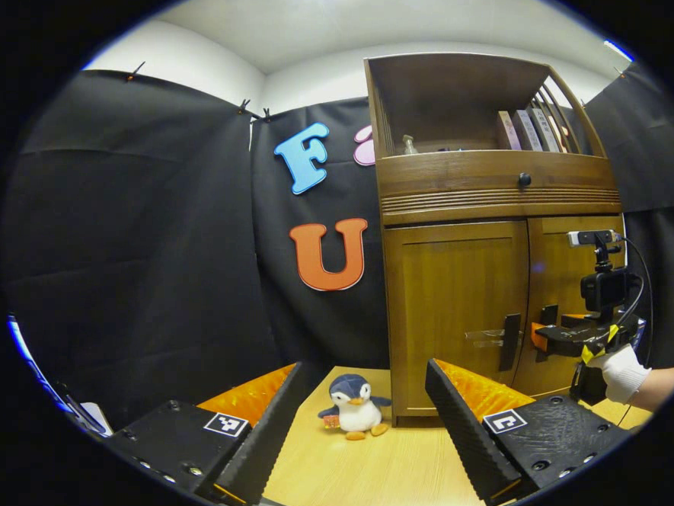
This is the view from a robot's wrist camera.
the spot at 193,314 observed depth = 65.0 centimeters
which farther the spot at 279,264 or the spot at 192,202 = the spot at 279,264
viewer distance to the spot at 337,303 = 92.5 centimeters
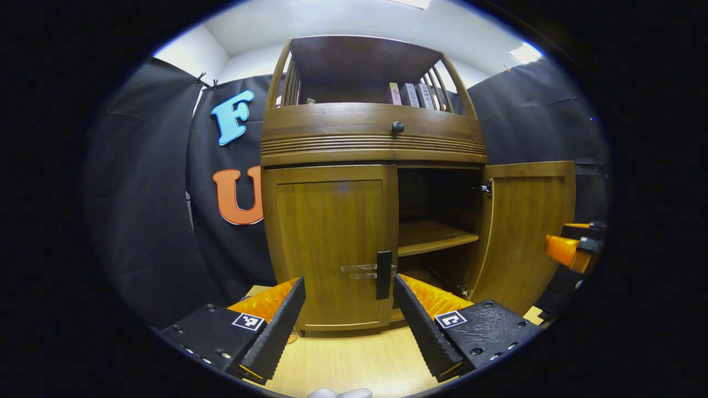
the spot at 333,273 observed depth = 34.4 centimeters
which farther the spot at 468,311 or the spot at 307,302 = the spot at 307,302
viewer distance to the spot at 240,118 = 65.4 centimeters
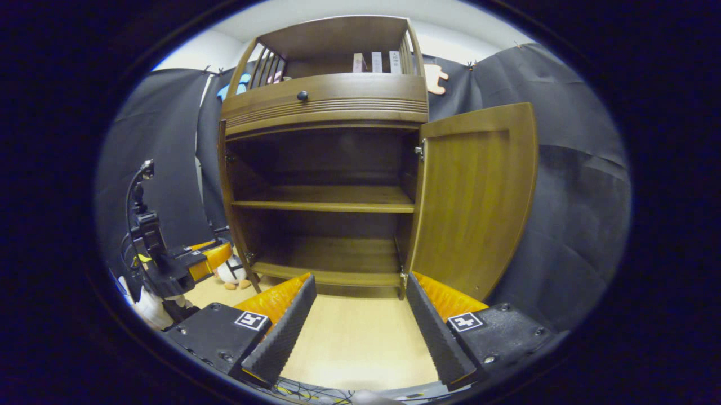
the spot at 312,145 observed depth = 69.8 centimeters
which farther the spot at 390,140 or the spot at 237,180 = the spot at 390,140
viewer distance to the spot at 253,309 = 7.9 centimeters
